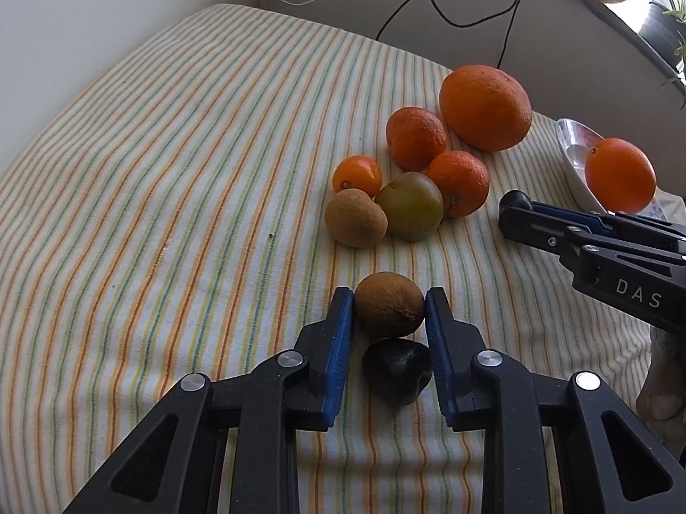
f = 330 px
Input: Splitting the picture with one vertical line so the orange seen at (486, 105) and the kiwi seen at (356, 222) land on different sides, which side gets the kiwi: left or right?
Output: left
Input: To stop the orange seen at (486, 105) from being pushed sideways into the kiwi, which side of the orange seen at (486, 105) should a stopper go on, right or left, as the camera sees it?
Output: left
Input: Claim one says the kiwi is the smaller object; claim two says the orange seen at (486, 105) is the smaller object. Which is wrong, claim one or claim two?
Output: claim two
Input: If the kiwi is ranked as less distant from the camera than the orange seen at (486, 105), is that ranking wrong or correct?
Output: correct
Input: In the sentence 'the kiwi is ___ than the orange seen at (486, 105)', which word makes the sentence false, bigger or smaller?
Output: bigger
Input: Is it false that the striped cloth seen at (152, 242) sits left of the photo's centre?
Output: no
